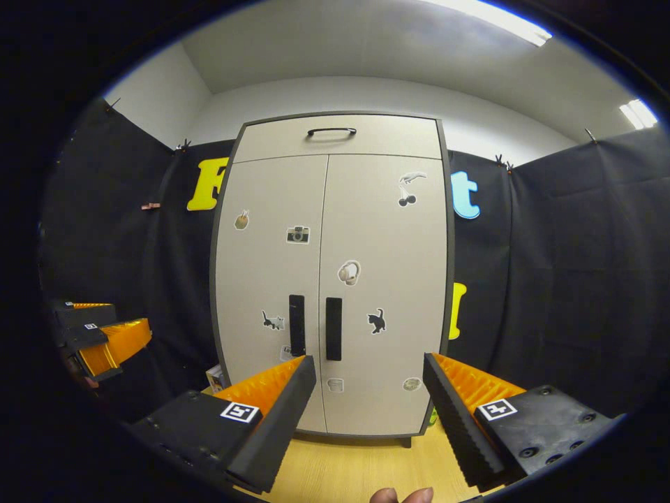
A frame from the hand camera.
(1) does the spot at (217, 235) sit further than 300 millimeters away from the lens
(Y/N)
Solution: Y
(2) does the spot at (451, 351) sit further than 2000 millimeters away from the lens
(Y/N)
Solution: N
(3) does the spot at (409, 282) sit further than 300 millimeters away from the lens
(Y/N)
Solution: Y
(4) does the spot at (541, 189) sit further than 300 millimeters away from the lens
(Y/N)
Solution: Y
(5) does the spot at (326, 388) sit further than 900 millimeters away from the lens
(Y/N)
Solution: N
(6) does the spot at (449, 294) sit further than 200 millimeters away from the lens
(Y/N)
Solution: Y
